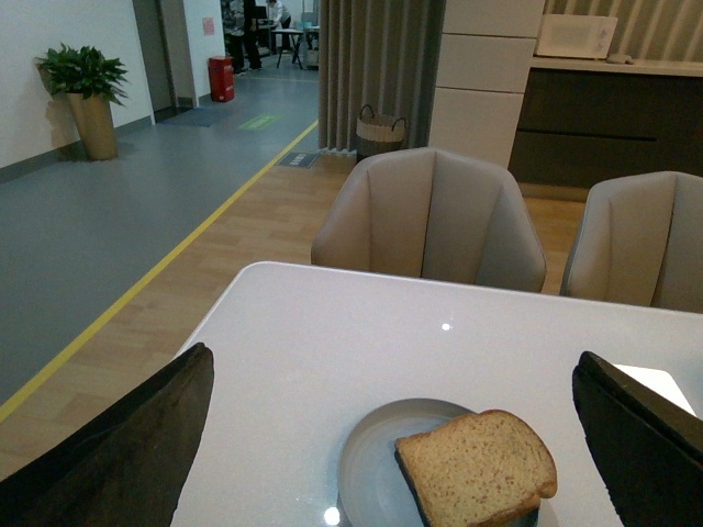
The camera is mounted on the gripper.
Report the depth value at the bread @ (475, 467).
Answer: Roughly 44.0cm
How far back from the lens is point (91, 455)?
Answer: Roughly 6.5cm
What's the camera depth reading for point (657, 369)?
Answer: Roughly 63.3cm
which one closer to camera, point (391, 239) or point (310, 452)?
Answer: Point (310, 452)
point (441, 273) or point (126, 504) nearer to camera
Answer: Point (126, 504)
